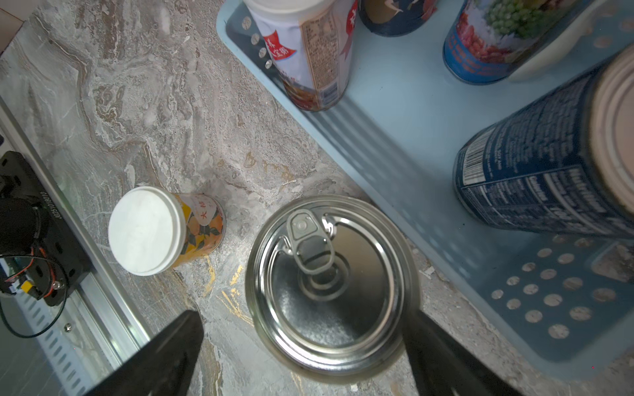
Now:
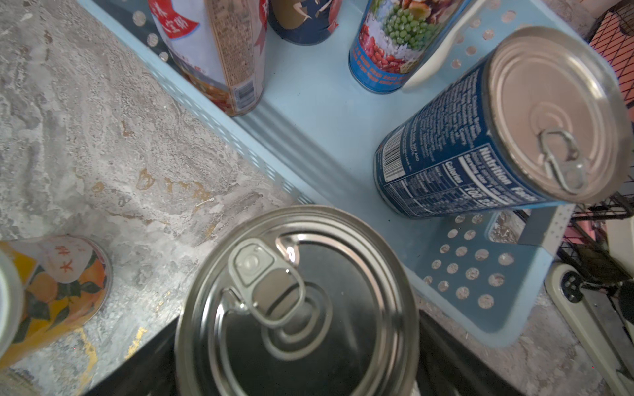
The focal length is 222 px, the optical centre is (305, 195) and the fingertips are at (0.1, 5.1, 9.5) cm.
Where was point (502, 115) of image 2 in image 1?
[611, 133]
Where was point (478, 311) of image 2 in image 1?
[545, 338]
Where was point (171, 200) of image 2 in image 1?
[265, 178]
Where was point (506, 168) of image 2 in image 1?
[598, 194]
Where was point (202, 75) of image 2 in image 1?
[296, 83]
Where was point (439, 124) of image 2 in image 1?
[529, 133]
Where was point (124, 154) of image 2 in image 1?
[238, 140]
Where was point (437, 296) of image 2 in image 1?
[488, 310]
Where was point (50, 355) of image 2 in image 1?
[191, 267]
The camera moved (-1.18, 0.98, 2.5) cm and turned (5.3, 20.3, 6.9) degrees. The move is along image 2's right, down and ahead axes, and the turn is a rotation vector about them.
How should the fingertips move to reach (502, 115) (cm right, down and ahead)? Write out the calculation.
Same point in image 1: (611, 133)
Lens distortion: small
With the camera's turn undone = (611, 133) rotated by (-5.3, -20.3, -6.9) degrees = (445, 148)
Disparity in x = 445 - 502 = -57 px
Pixels from centre = 445 - 305 = 140 px
Depth = (focal length * move right - pixels from centre * move ahead) / disparity = (222 * (-1.18) - 140 * 2.5) / (-57) = (-261.96 - 350) / (-57) = -611.96 / (-57) = 10.7 cm
Right of the camera ~ 9.6 cm
Down from the camera ~ -3.6 cm
Offset = (right, down, depth) - fingertips = (9.6, -3.6, 10.7) - (0.1, 5.1, 9.5) = (9.5, -8.7, 1.2) cm
Between the fingers? no
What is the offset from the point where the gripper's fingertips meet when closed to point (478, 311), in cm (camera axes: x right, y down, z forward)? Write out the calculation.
Same point in image 1: (545, 338)
Lens distortion: small
With the camera's turn undone = (545, 338) rotated by (-5.3, -20.3, -6.9) degrees = (437, 307)
Disparity in x = 437 - 478 = -41 px
Pixels from centre = 437 - 305 = 132 px
Depth = (focal length * move right - pixels from centre * move ahead) / disparity = (222 * (-1.18) - 132 * 2.5) / (-41) = (-261.96 - 330) / (-41) = -591.96 / (-41) = 14.4 cm
Right of the camera ~ 11.3 cm
Down from the camera ~ 7.0 cm
Offset = (right, down, depth) - fingertips = (11.3, 7.0, 14.4) - (0.1, 5.1, 9.5) = (11.2, 1.9, 4.9) cm
Between the fingers? no
